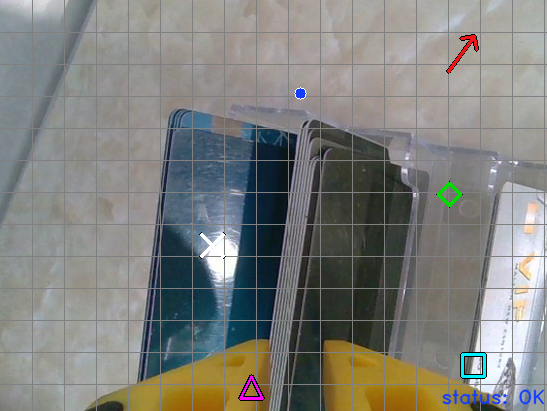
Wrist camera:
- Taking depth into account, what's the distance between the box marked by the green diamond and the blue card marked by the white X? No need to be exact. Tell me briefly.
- I get 3 inches.
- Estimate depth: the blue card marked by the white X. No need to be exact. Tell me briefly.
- It's 4 inches away.
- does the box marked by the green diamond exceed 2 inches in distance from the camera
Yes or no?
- Yes
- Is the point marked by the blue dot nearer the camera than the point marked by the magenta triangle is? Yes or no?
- No
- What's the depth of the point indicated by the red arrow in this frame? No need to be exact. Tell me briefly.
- It's roughly 7 inches from the lens.
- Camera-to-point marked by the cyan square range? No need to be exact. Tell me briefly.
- 5 inches.
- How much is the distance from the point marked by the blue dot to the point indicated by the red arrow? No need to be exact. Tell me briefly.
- Around 3 inches, point to point.
